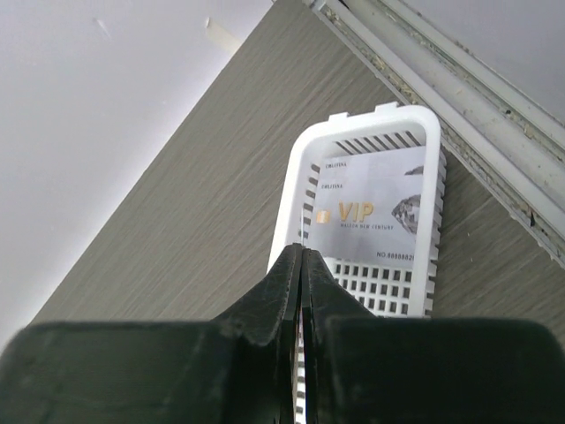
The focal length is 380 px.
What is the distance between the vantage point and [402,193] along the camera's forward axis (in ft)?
0.726

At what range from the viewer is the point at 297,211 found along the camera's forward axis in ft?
0.844

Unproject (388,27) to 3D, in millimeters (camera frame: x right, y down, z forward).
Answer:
(100, -172, 349)

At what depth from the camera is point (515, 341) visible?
0.103 feet

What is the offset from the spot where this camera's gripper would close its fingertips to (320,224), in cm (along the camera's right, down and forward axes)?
(1.9, -0.9, 10.9)

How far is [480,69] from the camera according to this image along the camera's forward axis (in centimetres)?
28.0

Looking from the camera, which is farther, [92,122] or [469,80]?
[92,122]

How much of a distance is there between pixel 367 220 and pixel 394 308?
0.184 feet

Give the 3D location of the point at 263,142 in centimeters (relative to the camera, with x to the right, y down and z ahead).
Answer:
(-1.7, -6.4, 35.6)

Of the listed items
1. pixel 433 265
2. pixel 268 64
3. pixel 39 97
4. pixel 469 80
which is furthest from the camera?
pixel 39 97

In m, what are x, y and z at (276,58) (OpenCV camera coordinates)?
(-0.005, -0.150, 0.375)

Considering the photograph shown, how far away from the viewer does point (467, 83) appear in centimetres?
28.5

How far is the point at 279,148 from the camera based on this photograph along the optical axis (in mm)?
339

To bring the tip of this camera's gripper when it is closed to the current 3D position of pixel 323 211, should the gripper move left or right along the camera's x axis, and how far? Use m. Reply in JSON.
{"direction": "right", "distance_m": 0.021}

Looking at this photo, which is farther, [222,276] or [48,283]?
[48,283]

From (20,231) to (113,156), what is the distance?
0.574 ft

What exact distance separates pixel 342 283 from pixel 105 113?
1.164ft

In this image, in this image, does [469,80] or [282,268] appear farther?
[469,80]

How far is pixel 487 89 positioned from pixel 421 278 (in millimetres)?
176

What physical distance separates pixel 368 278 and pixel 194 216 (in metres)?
0.219

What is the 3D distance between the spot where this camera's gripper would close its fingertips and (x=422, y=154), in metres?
0.114

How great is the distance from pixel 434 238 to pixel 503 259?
37mm

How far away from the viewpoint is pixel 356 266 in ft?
0.819

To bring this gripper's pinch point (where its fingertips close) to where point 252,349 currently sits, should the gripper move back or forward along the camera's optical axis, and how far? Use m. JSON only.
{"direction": "back", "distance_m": 0.107}

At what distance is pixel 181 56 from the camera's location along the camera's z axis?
17.11 inches

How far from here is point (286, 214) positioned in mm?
255

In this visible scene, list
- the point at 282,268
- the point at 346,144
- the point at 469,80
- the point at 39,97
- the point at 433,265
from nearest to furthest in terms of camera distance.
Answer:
the point at 282,268 → the point at 433,265 → the point at 346,144 → the point at 469,80 → the point at 39,97
